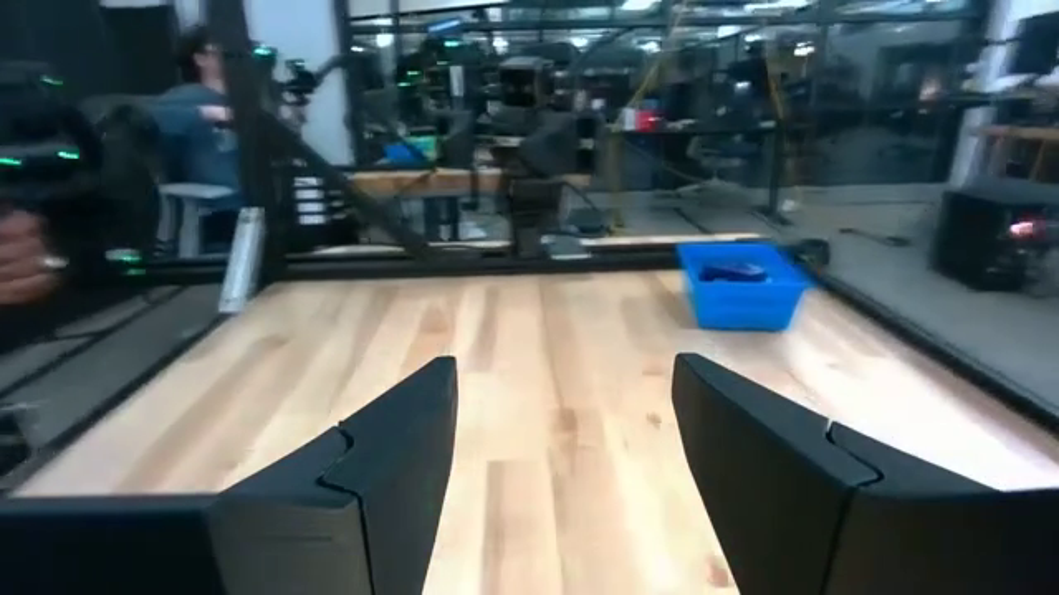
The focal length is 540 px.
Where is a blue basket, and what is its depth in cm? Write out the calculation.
Location: (737, 306)
Endpoints: (687, 284), (807, 288)
Apparent size = sqrt((807 - 687)^2 + (288 - 284)^2) = 120 px
True size ≈ 11.9 cm
Depth = focal length * true size / apparent size = 540 * 11.9 / 120 = 53.5 cm
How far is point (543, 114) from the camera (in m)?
0.56
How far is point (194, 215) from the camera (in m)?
2.04
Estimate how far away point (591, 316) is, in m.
0.62
